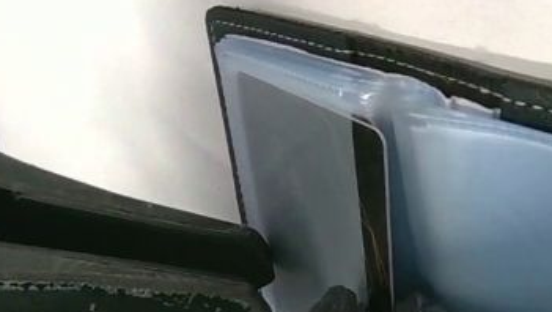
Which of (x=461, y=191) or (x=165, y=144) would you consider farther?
(x=165, y=144)

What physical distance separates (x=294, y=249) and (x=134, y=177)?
5.79 inches

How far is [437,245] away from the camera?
0.429 ft

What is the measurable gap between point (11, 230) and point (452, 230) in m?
0.108

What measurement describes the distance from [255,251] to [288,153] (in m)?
0.030

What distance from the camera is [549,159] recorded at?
0.103 metres

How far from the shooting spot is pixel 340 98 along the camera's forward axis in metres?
0.139

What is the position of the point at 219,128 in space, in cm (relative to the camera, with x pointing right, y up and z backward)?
(-1.7, 0.8, -21.9)

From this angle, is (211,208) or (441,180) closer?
(441,180)

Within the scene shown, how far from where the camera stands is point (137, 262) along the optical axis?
0.531 ft

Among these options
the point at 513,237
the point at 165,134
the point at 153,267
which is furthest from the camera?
the point at 165,134

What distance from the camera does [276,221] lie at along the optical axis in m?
0.182

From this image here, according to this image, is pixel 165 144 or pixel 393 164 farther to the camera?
pixel 165 144

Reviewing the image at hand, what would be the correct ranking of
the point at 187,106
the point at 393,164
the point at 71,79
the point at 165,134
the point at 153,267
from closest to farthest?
the point at 393,164
the point at 153,267
the point at 187,106
the point at 165,134
the point at 71,79

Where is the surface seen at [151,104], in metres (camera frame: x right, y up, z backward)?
(-0.044, 0.018, -0.263)

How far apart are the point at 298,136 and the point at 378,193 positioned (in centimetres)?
3.0

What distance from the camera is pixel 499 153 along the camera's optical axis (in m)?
0.111

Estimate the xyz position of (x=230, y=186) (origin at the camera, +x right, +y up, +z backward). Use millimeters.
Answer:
(-14, -10, -225)

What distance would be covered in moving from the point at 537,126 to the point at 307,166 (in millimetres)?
63

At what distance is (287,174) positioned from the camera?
6.64 inches

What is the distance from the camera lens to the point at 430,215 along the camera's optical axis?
0.130 meters

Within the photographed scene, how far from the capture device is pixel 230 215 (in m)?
0.232

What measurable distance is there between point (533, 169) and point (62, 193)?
0.118 meters
